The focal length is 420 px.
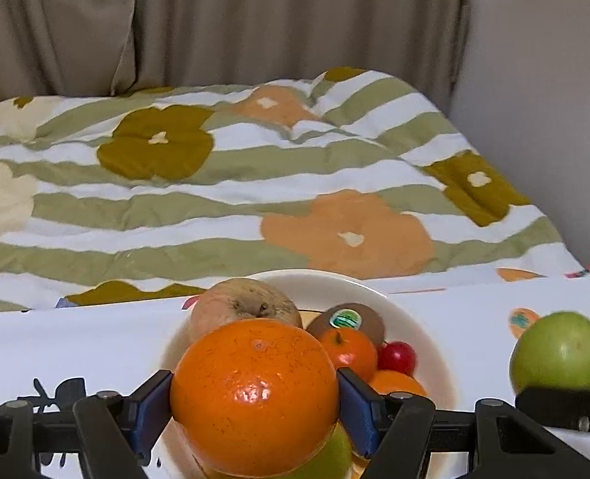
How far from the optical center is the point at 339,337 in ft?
0.758

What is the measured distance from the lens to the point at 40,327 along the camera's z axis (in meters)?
0.290

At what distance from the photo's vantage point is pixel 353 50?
125.3 cm

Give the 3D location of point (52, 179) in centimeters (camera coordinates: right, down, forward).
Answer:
(-47.9, -13.1, 72.6)

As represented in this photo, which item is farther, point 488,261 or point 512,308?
point 488,261

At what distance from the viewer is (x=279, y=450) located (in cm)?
11.4

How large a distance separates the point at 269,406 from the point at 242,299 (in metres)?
0.131

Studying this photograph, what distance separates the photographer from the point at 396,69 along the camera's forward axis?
4.342ft

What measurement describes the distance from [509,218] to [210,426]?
0.774 metres

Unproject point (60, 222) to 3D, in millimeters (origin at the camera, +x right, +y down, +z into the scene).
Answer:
(-409, -39, 649)

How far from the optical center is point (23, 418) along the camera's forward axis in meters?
0.076

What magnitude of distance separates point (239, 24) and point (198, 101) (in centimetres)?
29.7

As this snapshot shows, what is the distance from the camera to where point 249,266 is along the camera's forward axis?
609mm

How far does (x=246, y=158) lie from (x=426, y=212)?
13.71 inches

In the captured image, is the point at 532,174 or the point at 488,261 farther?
the point at 532,174

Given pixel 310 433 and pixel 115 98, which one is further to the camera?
pixel 115 98

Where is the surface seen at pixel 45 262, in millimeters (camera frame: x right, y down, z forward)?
(-406, 30, 592)

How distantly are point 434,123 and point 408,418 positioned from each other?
1.006 metres

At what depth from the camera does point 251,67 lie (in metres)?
1.217

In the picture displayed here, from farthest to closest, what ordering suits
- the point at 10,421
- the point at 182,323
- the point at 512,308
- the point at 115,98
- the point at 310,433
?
the point at 115,98 → the point at 512,308 → the point at 182,323 → the point at 310,433 → the point at 10,421

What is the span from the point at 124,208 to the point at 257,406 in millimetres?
667

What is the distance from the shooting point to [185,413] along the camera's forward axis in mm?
119

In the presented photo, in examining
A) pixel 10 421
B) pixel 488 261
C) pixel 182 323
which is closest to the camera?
pixel 10 421
